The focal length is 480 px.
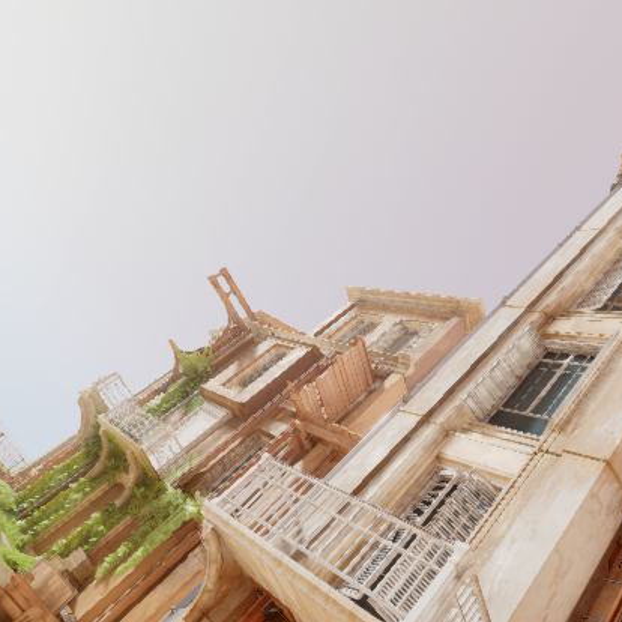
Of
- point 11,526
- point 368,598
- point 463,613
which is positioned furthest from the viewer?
point 11,526

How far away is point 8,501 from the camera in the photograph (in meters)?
14.6

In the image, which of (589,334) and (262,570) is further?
(589,334)

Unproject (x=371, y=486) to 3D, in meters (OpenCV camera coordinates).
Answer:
(0.92, 2.83, 7.56)

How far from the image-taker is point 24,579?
8848 millimetres

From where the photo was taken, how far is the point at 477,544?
20.0ft

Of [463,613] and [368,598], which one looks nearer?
[463,613]

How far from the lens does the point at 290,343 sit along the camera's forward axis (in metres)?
19.9

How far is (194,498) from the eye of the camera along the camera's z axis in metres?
14.0

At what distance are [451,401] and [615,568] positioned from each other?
3.40 meters

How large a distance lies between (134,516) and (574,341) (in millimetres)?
12556

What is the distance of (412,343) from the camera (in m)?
19.1

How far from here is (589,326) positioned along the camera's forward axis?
9902 millimetres

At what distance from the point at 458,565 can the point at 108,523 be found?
12432 millimetres

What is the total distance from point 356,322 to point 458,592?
16.9 metres

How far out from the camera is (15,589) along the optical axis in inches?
342

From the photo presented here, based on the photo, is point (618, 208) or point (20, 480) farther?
point (20, 480)

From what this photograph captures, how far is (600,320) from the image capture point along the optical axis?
994 centimetres

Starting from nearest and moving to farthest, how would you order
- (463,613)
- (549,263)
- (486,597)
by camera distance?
1. (463,613)
2. (486,597)
3. (549,263)

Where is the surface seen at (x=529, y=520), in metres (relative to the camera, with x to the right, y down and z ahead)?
(2.66, 2.64, 6.09)

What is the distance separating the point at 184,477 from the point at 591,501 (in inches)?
455

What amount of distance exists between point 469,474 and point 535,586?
74.8 inches

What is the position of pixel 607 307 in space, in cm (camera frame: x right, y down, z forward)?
(601, 4, 1084)
